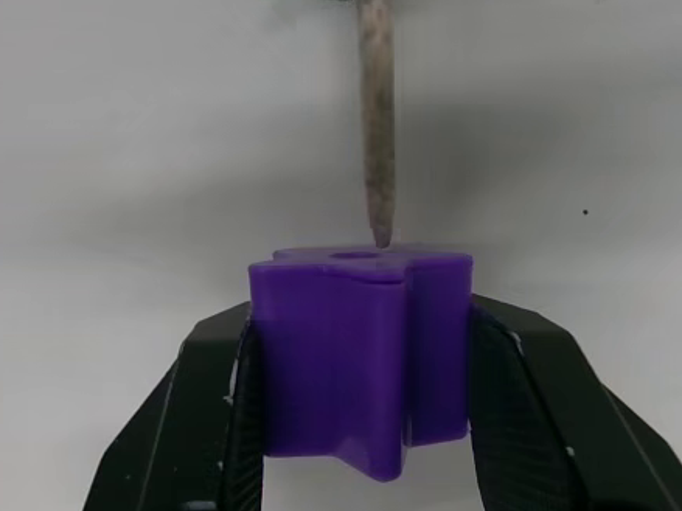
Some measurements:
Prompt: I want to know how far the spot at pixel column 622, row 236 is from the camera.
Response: approx. 11.0 cm

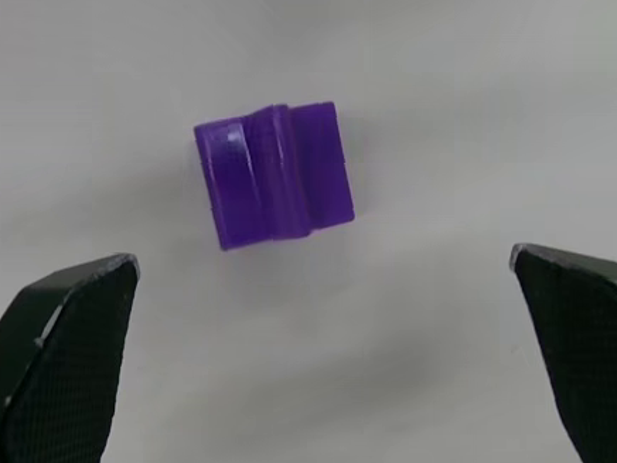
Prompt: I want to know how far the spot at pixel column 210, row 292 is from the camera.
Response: approx. 13.8 cm

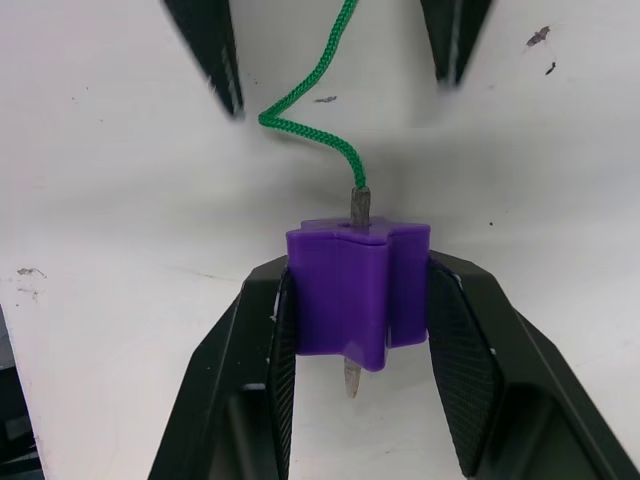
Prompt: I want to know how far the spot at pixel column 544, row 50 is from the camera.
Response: approx. 10.7 cm

